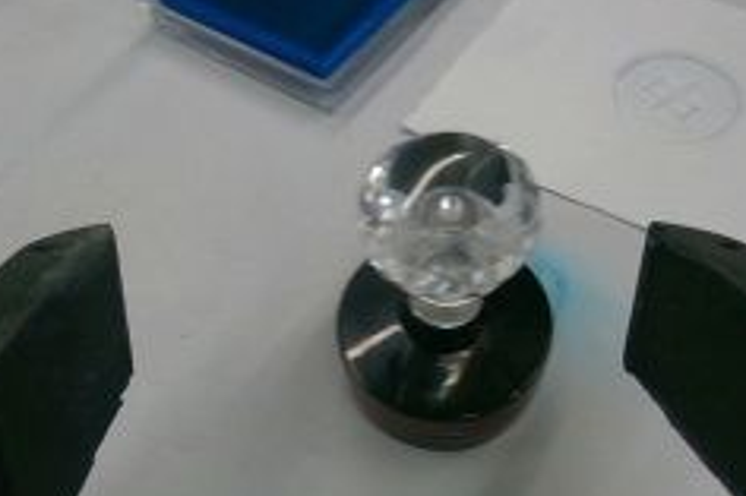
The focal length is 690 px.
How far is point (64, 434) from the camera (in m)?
0.084
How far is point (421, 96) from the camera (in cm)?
23.5
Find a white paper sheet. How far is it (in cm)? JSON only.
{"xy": [715, 118], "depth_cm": 21.8}
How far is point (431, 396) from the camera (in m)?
0.160
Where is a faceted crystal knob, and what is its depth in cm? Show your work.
Pixel: (450, 191)
Endpoints: (385, 154), (508, 277)
Span in pixels = sqrt((508 - 385)^2 + (277 - 154)^2) = 174 px
Actual span ≈ 3.3 cm
Distance from the camera = focal length * actual span / span in pixels = 690 * 3.3 / 174 = 13.1 cm
